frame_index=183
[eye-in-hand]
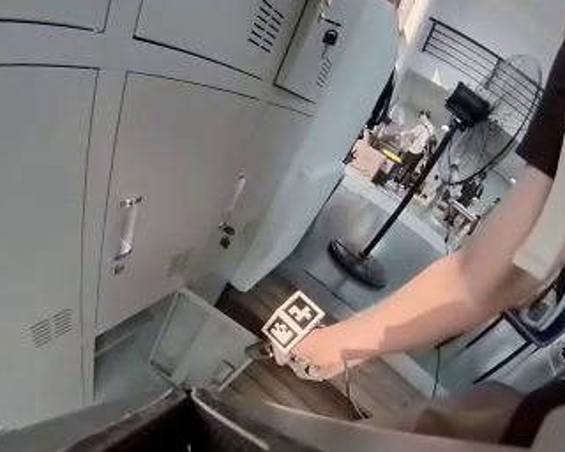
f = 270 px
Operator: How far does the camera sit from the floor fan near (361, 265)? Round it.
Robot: 1.66 m
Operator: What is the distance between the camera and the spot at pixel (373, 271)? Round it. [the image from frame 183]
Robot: 1.71 m
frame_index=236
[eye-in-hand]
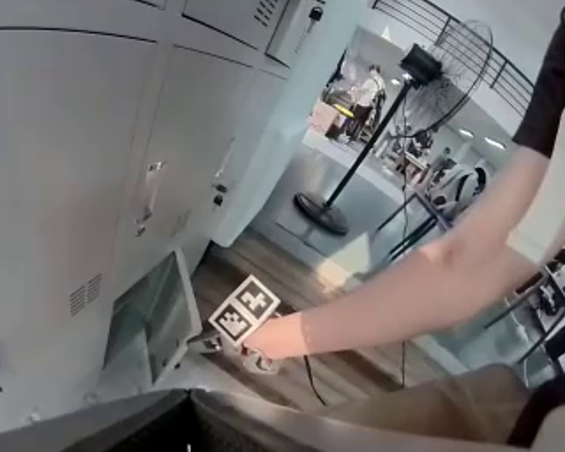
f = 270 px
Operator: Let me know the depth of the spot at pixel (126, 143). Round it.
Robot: 0.25 m
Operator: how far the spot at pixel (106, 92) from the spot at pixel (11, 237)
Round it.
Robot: 0.15 m
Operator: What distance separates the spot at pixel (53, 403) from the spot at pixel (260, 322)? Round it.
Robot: 0.55 m
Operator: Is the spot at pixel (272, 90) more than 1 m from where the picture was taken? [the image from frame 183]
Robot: Nope
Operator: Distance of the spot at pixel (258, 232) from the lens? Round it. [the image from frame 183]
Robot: 0.90 m
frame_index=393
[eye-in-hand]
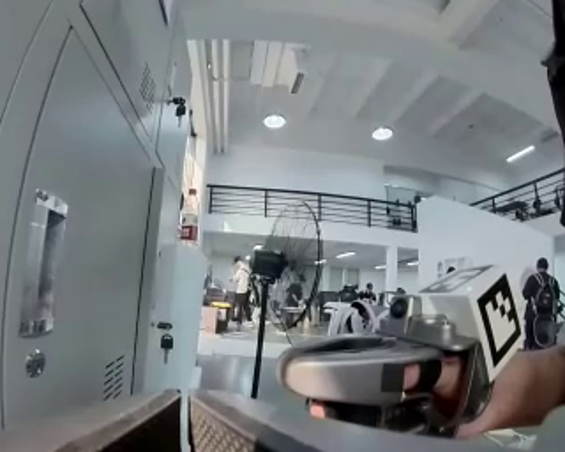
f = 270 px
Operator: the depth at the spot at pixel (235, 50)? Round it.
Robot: 4.30 m
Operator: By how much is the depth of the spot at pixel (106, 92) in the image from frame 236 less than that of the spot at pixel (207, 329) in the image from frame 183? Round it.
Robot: 0.49 m
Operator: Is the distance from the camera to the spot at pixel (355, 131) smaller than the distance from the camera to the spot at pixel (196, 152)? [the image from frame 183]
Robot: Nope
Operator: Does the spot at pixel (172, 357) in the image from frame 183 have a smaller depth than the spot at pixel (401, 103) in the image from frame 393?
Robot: Yep
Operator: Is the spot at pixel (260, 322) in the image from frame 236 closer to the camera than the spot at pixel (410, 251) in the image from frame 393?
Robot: Yep
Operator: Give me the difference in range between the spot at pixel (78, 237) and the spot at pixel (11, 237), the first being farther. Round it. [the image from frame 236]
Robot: 0.10 m
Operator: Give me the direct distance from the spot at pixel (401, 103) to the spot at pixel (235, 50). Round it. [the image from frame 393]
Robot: 3.48 m
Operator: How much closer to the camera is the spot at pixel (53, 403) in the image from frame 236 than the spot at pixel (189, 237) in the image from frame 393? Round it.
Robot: 0.50 m
